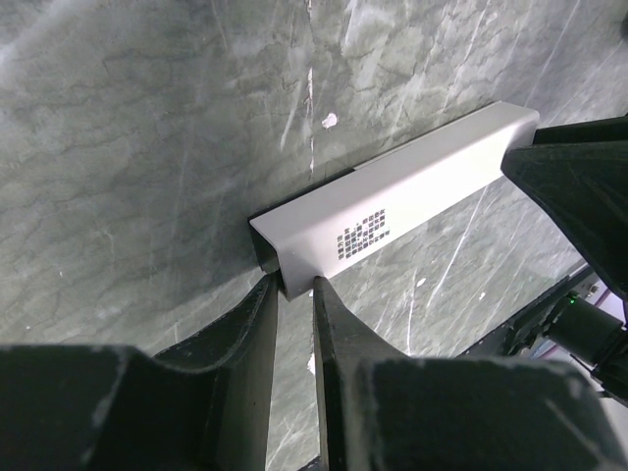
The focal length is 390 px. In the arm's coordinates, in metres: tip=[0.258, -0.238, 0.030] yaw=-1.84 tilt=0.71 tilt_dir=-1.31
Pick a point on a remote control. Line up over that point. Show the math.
Remote control: at (392, 221)
Where the gripper would land: (297, 283)
Offset right in the picture ≈ 0.042 m
Offset up in the picture ≈ 0.018 m
Picture right, in the arm's axes = (cos(yaw), sin(yaw)) = (cos(-1.84), sin(-1.84)) = (-0.266, -0.964)
Picture up, in the arm's axes = (-sin(yaw), cos(yaw)) = (0.964, -0.266)
Move = offset right × picture right + offset up × picture up = 0.042 × (-0.266, -0.964) + 0.018 × (0.964, -0.266) = (0.006, -0.045) m
Target = tip + move = (0.258, -0.238) + (0.006, -0.045) = (0.264, -0.283) m
Distance to move = √(0.006² + (-0.045)²) = 0.045 m
Lined up already (within 0.02 m)? 0.045 ≥ 0.02, so no
